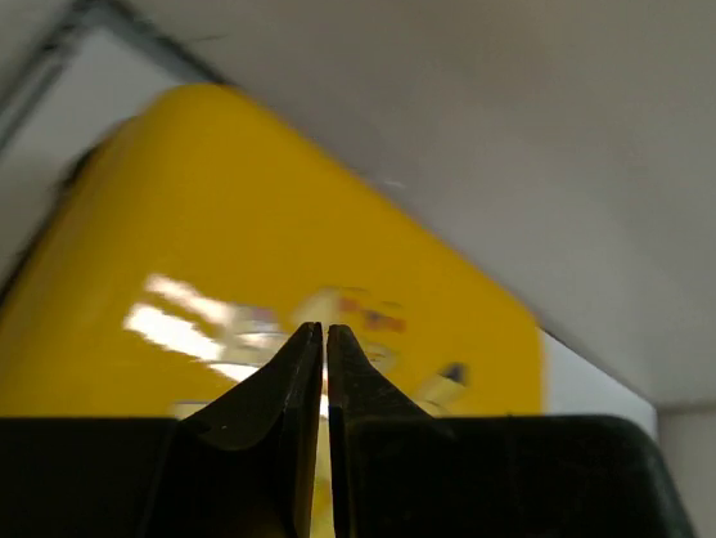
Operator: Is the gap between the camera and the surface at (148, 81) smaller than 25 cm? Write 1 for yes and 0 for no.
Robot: 0
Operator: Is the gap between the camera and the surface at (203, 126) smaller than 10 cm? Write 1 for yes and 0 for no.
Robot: 0
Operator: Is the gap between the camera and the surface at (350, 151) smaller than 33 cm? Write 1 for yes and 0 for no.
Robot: 0
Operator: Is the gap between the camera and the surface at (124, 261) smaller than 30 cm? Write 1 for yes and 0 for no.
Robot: 1
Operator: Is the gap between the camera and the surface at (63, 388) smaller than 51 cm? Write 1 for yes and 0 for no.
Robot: 1
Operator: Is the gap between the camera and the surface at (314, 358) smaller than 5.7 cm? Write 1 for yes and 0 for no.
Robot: 0
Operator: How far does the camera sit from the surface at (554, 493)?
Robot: 3.1 cm from the camera.
